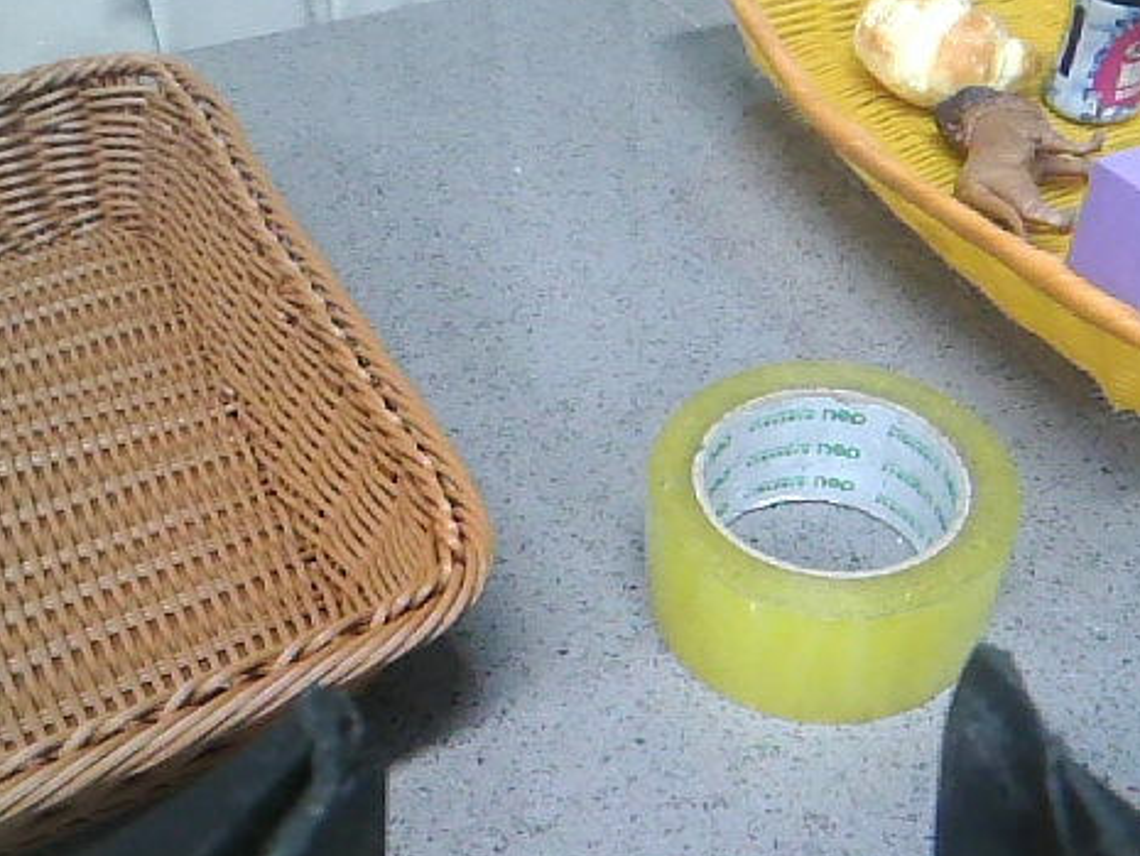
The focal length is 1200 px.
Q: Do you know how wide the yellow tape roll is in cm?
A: 10.3 centimetres
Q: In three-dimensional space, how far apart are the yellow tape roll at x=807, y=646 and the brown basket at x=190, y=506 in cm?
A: 20.4 centimetres
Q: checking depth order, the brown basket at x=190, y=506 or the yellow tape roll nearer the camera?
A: the yellow tape roll
